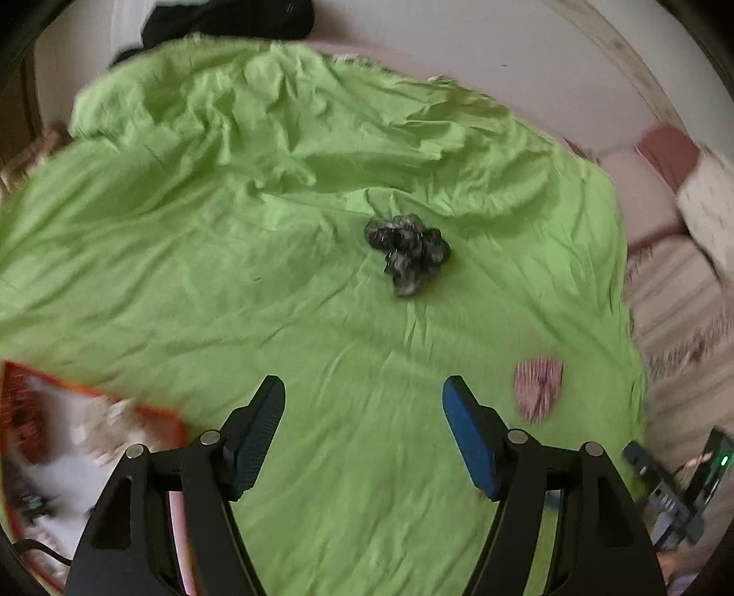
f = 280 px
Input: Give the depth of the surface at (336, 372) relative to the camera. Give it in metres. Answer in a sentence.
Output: The surface at (336, 372) has a depth from the camera of 0.257 metres.
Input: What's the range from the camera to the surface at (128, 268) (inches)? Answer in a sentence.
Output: The z-distance from the camera to the surface at (128, 268) is 9.2 inches.
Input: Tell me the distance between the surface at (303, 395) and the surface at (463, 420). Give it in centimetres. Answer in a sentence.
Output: In the real scene, the surface at (303, 395) and the surface at (463, 420) are separated by 17.9 centimetres, point to point.
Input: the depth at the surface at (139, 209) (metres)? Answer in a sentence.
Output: The distance from the camera to the surface at (139, 209) is 0.261 metres.
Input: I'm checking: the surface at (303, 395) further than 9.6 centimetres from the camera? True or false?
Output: true
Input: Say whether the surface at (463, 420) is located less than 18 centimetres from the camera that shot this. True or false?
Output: true
